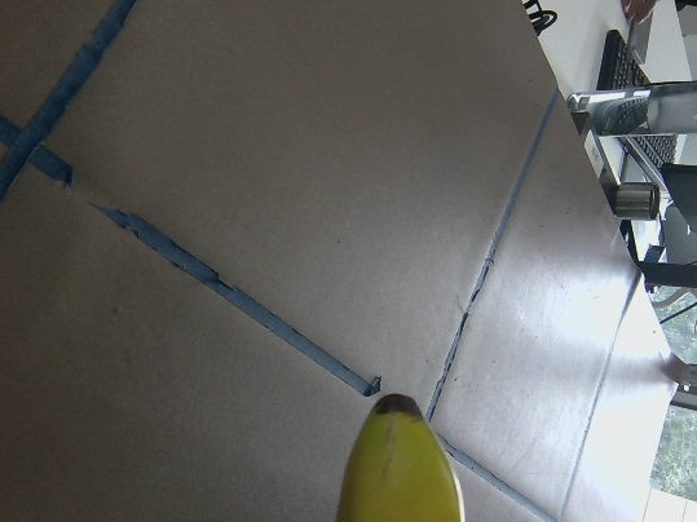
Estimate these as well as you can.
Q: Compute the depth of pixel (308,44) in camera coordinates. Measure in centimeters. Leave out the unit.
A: 38.4
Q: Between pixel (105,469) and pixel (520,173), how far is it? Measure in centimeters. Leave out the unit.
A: 47.7
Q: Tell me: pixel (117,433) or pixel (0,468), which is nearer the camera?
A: pixel (0,468)
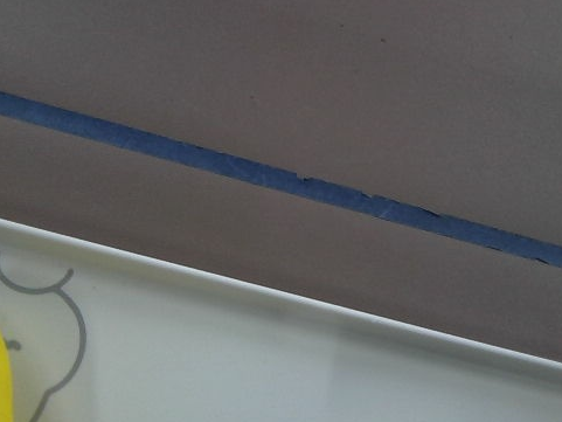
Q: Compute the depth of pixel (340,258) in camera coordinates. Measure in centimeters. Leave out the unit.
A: 23.8
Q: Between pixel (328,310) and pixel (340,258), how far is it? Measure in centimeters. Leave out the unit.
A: 2.4
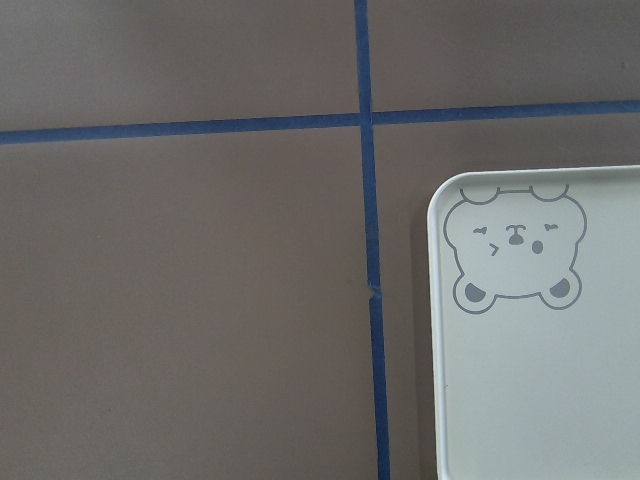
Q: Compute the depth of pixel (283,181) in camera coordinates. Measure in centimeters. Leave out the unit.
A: 36.5
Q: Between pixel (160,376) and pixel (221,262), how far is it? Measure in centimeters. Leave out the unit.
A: 10.2
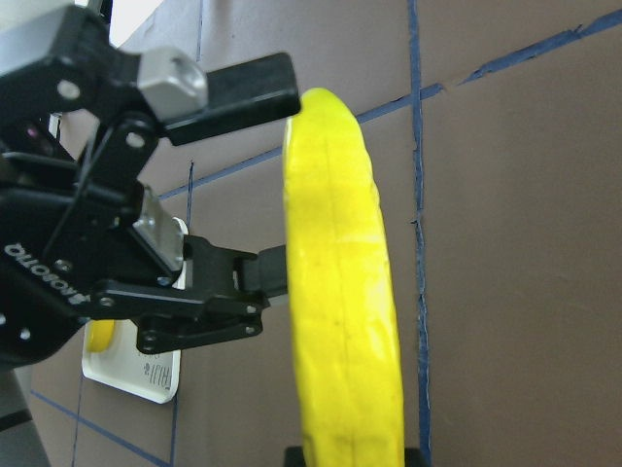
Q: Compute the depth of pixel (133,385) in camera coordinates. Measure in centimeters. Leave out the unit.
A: 71.9
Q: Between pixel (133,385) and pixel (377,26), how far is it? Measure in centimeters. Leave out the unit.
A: 63.3
